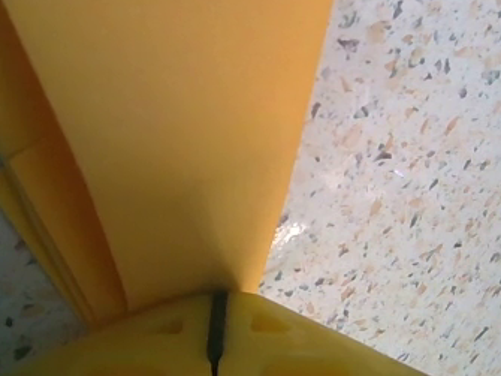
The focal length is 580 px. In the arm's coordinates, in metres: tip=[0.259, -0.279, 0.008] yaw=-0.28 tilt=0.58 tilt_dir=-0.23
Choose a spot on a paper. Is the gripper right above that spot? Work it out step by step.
Paper: at (162, 23)
Where the gripper would land: (210, 320)
Offset right in the image ≈ -0.009 m
Offset up in the image ≈ 0.052 m
Image right, in the arm's axes = (cos(yaw), sin(yaw)) = (cos(-0.28), sin(-0.28)) = (0.961, -0.276)
Image up, in the arm's axes = (-sin(yaw), cos(yaw)) = (0.276, 0.961)
Move = offset right × image right + offset up × image up = -0.009 × (0.961, -0.276) + 0.052 × (0.276, 0.961) = (0.006, 0.052) m
New position = tip + move = (0.259, -0.279) + (0.006, 0.052) = (0.265, -0.227) m
Distance to move = √(0.006² + 0.052²) = 0.052 m
Lined up (within 0.02 m)? 0.052 ≥ 0.02, so no
